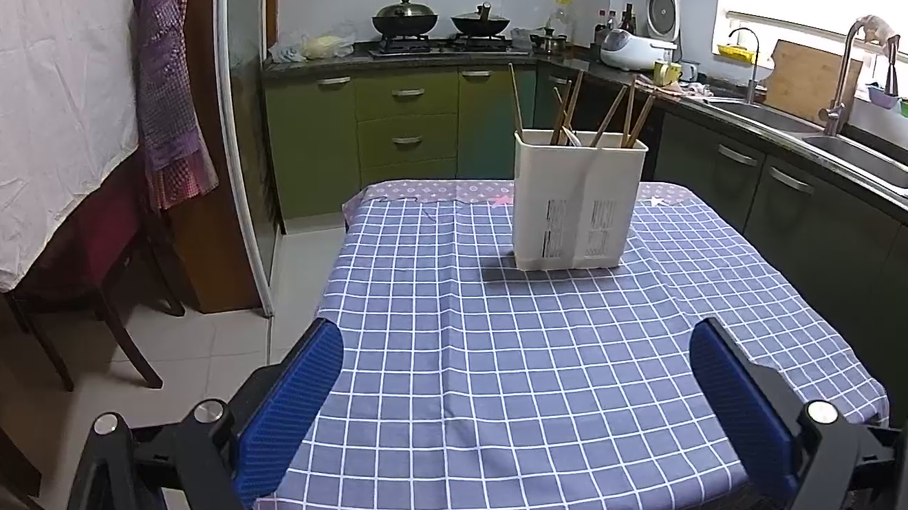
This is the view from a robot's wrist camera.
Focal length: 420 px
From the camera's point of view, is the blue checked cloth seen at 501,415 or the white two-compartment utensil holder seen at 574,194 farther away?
the white two-compartment utensil holder
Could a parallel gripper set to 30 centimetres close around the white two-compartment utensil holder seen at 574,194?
yes
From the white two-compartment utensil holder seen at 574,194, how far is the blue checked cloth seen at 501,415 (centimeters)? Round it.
25 centimetres
